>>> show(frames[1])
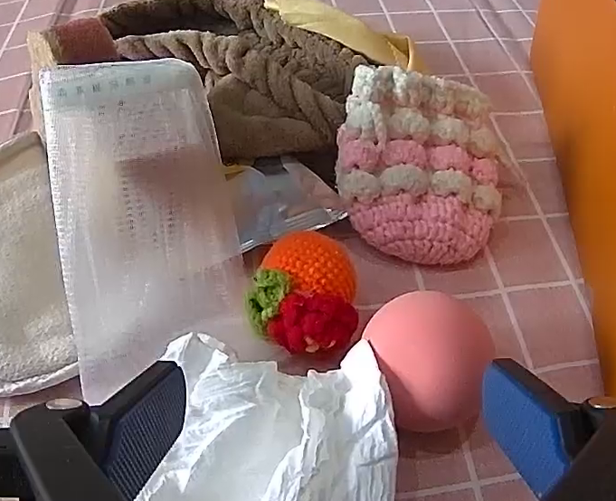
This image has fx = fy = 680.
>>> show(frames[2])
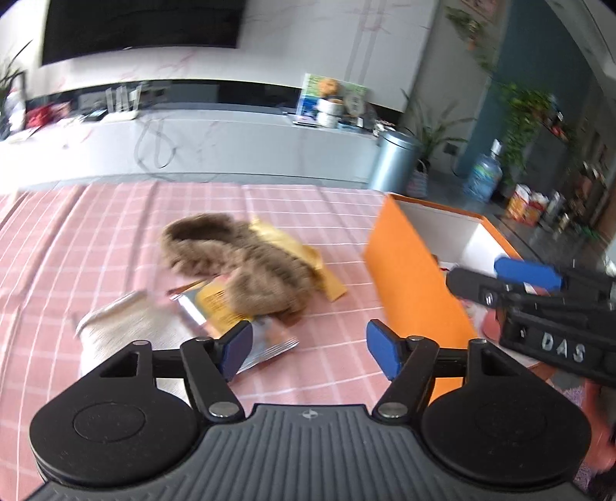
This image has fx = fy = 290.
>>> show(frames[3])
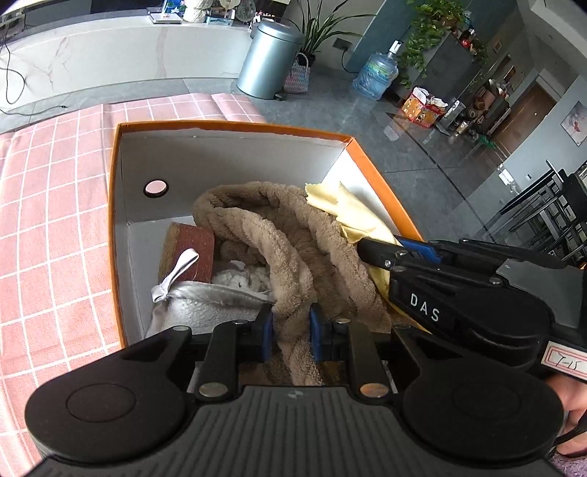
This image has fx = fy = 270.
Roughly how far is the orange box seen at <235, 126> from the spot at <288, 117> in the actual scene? 1.224 metres.
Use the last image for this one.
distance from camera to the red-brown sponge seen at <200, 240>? 0.161 metres.
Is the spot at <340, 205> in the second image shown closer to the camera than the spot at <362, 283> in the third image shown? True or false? False.
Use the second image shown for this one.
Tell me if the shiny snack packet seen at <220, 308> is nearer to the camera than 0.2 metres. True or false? False.
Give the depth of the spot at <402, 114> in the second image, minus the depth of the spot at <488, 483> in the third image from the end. 1.537 metres.
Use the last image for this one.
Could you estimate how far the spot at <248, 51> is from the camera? 1.137 metres.
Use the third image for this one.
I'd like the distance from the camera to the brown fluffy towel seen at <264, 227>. 0.159 metres.
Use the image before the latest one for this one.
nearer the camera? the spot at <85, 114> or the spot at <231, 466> The spot at <231, 466>.
